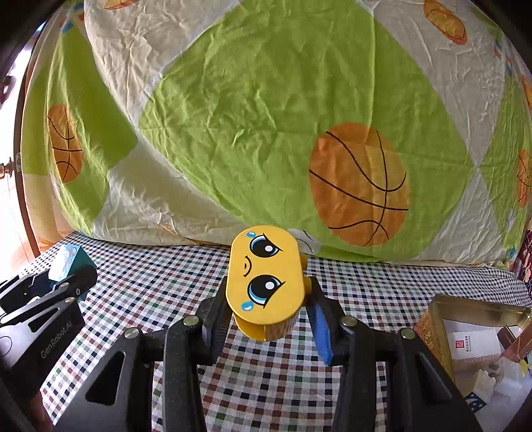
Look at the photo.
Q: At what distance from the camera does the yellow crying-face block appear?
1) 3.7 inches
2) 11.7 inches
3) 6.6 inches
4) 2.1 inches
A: 1
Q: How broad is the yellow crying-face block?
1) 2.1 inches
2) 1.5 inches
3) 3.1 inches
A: 2
